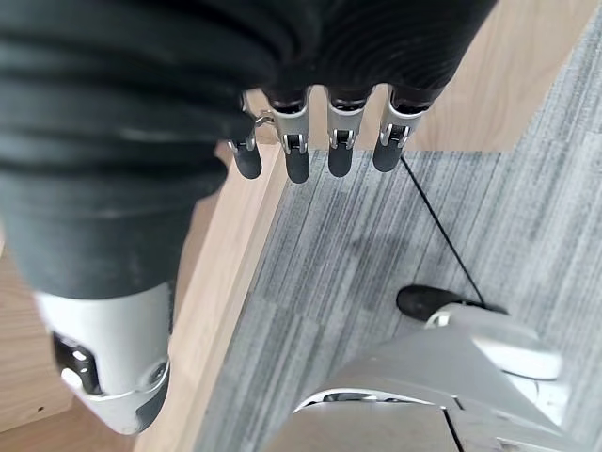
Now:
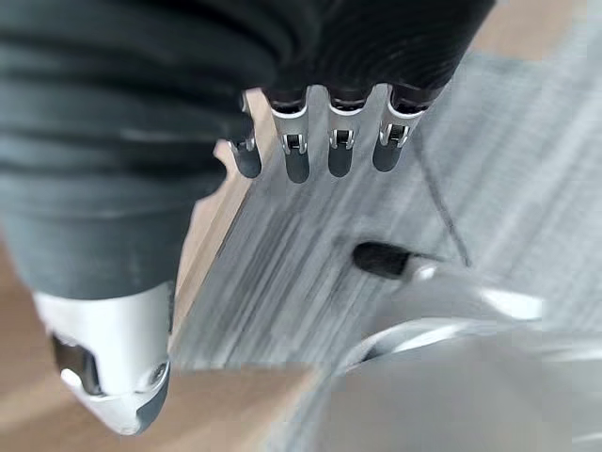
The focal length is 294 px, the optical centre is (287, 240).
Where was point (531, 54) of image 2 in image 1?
[497, 143]
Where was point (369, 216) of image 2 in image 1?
[368, 309]
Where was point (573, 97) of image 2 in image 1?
[556, 166]
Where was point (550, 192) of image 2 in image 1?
[553, 269]
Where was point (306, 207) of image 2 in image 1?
[305, 305]
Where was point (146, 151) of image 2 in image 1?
on the gripper
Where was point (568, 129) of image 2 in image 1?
[558, 200]
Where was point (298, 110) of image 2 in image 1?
on the gripper
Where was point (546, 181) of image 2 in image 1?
[546, 257]
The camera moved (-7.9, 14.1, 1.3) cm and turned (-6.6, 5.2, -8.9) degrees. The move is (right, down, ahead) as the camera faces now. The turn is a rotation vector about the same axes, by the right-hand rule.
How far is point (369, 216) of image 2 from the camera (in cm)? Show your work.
In image 1: (368, 309)
Lens distortion: small
Corrected for the turn = (368, 309) rotated by (6.6, -5.2, 8.9) degrees = (330, 282)
Disparity in y = 282 - 216 = 66 px
Pixels from centre = 282 - 240 = 42 px
Depth = (focal length * move down - pixels from centre * move ahead) / disparity = (294 * 14.1 - 42 * 1.3) / 66 = (4145.4 - 54.6) / 66 = 4090.8 / 66 = 62.0 cm
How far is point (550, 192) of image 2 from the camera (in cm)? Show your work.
In image 1: (553, 269)
Lens distortion: small
Corrected for the turn = (553, 269) rotated by (6.6, -5.2, 8.9) degrees = (501, 270)
Disparity in y = 270 - 192 = 78 px
Pixels from centre = 270 - 240 = 30 px
Depth = (focal length * move down - pixels from centre * move ahead) / disparity = (294 * 14.1 - 30 * 1.3) / 78 = (4145.4 - 39) / 78 = 4106.4 / 78 = 52.6 cm
